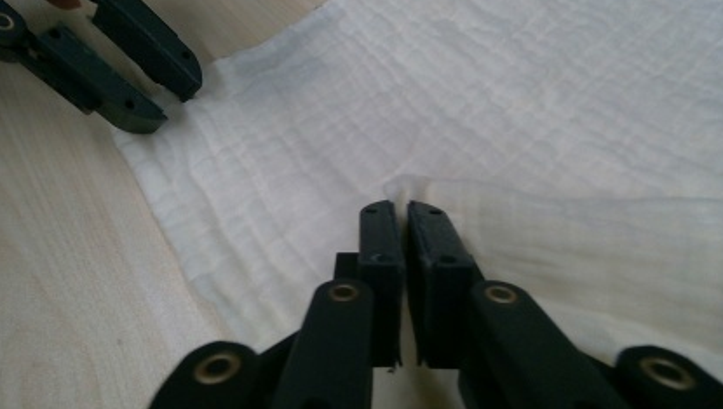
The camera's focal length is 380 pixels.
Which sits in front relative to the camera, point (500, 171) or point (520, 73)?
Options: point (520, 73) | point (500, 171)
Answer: point (500, 171)
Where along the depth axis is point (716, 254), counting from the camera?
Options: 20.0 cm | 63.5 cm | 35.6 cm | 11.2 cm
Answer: 11.2 cm
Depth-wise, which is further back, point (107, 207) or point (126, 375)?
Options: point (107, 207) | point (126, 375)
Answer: point (107, 207)
